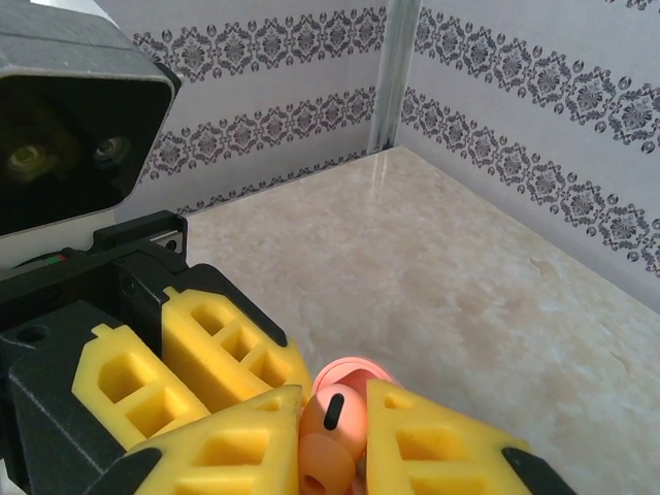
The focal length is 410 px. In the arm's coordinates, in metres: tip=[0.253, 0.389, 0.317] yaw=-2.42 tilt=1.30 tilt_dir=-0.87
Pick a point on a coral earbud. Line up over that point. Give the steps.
Coral earbud: at (342, 405)
Going straight down, the gripper lands at: (332, 405)
Error right in the picture ~ 0.002 m
Error up in the picture ~ -0.004 m
Picture right, in the arm's axes = (cos(yaw), sin(yaw)) = (cos(-2.42), sin(-2.42)) = (-0.751, -0.661)
Picture up, in the arm's axes = (-sin(yaw), cos(yaw)) = (0.661, -0.751)
Move = error right * picture right + error up * picture up = 0.002 * (-0.751, -0.661) + (-0.004) * (0.661, -0.751) = (-0.004, 0.002) m
Goal = tip + move = (0.253, 0.389) + (-0.004, 0.002) = (0.249, 0.391) m
Distance to move = sqrt((-0.004)**2 + 0.002**2) = 0.004 m
Lined up before moving (within 0.02 m)? 0.004 < 0.02, so yes
